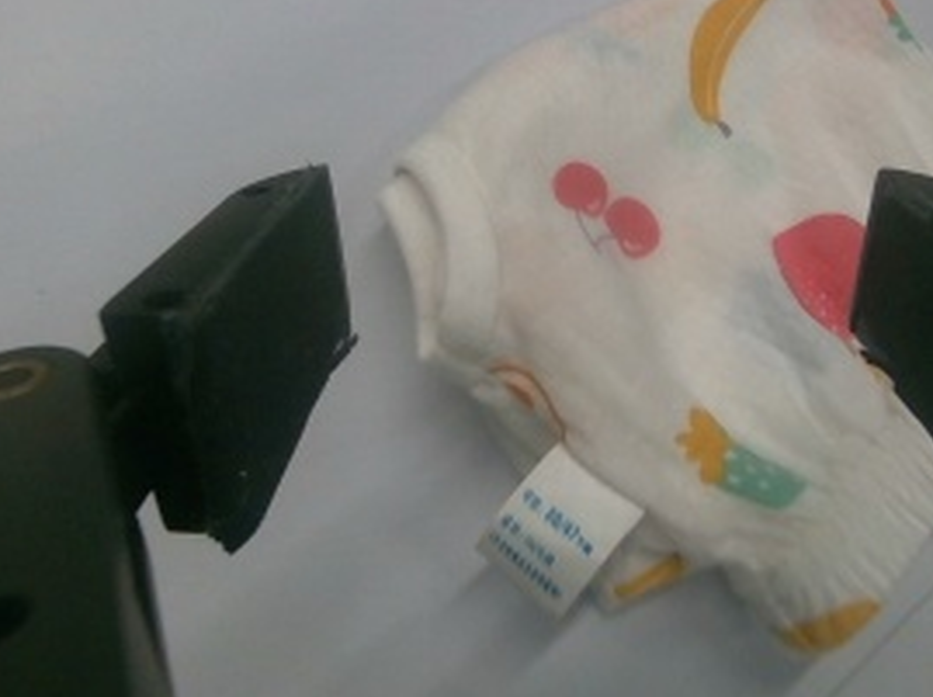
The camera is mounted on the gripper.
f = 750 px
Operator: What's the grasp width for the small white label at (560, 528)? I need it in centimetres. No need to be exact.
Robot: ~2 cm
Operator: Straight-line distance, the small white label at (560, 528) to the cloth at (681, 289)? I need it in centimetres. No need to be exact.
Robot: ~7 cm
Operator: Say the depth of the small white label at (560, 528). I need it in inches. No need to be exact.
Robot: ~5 in
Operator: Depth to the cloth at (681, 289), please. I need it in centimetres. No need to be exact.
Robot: ~17 cm
